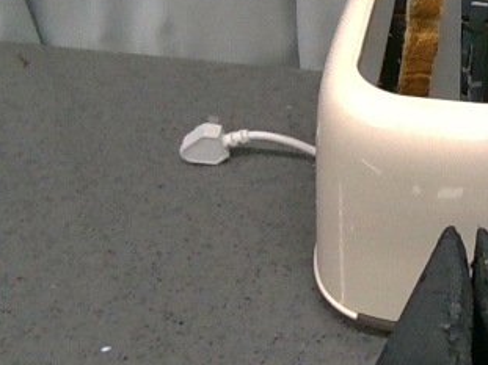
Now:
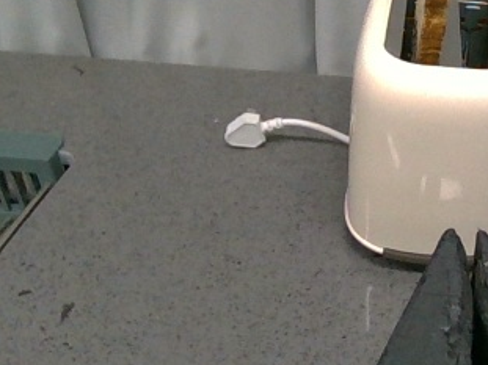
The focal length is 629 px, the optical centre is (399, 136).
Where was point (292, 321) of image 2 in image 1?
out of view
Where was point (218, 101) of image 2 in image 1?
[180, 102]
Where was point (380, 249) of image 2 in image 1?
[354, 314]
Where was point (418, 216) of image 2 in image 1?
[400, 278]
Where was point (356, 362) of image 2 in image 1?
out of view
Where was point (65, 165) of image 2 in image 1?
out of view
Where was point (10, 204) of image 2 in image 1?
out of view
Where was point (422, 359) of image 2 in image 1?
on the gripper
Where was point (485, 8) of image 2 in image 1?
out of view
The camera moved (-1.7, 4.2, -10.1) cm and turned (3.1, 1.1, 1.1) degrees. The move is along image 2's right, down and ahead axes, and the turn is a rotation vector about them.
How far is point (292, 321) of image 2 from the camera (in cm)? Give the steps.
In image 1: out of view, so can't triangulate
Depth ≈ 43.1 cm
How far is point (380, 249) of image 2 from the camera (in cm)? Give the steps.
In image 1: (354, 314)
Lens distortion: small
With the camera's turn undone = (354, 314) rotated by (-3.1, -1.1, -1.1) degrees = (345, 353)
Shift in y = 353 − 249 = 104 px
Pixels from centre = 353 − 136 = 217 px
Depth = (focal length × move down − pixels from centre × move ahead) ÷ shift = (629 × 4.2 − 217 × (-10.1)) ÷ 104 = (2641.8 − (-2191.7)) ÷ 104 = 4833.5 ÷ 104 = 46.5 cm
